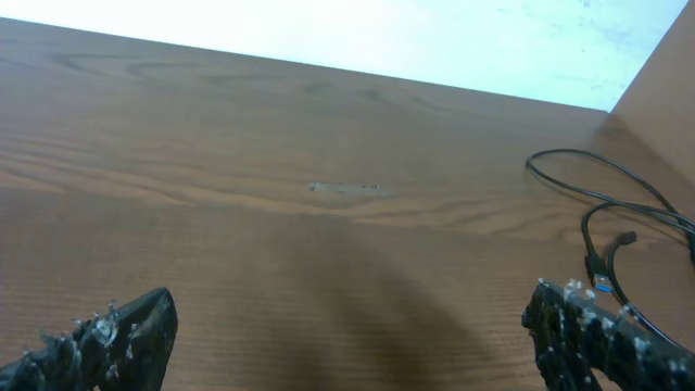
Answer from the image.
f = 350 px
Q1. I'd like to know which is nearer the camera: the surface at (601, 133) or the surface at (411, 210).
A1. surface at (411, 210)

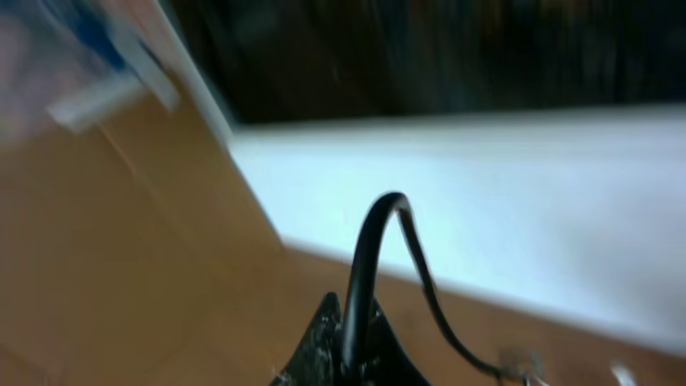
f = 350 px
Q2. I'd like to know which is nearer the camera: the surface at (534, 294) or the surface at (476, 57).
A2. surface at (476, 57)

